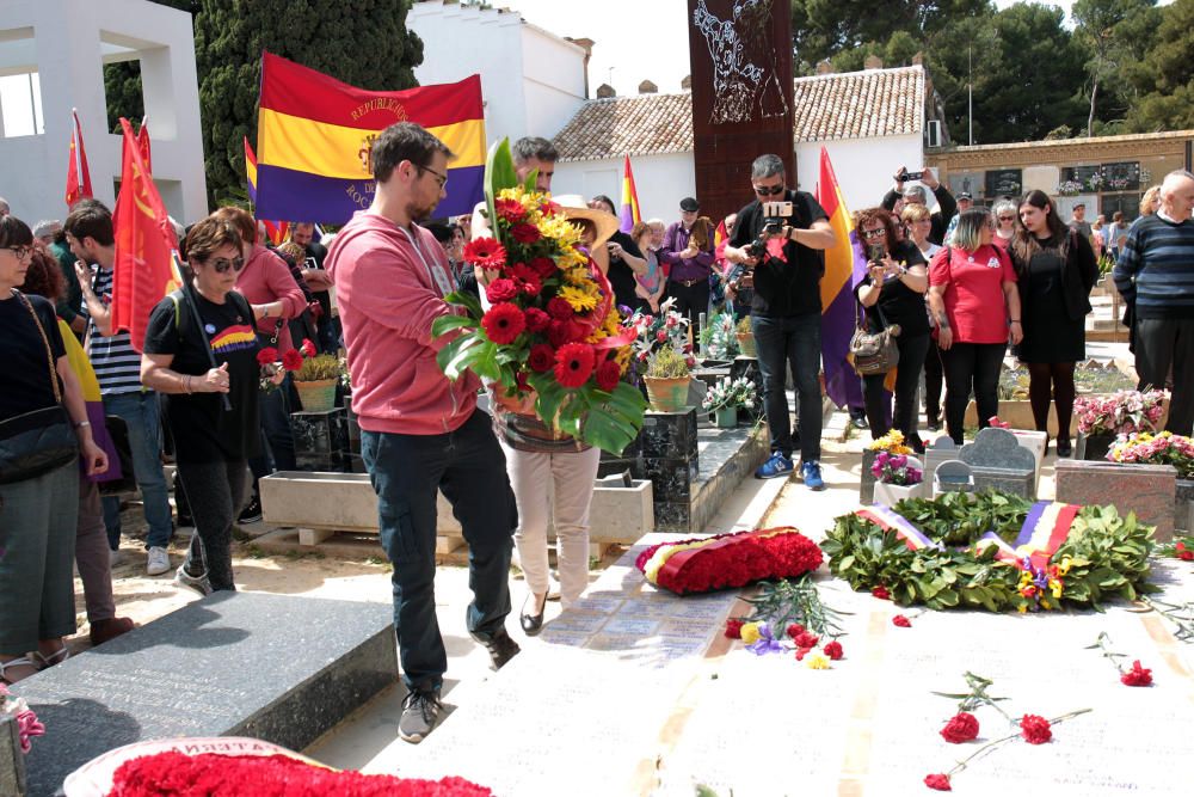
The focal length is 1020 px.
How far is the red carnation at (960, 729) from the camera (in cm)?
255.9
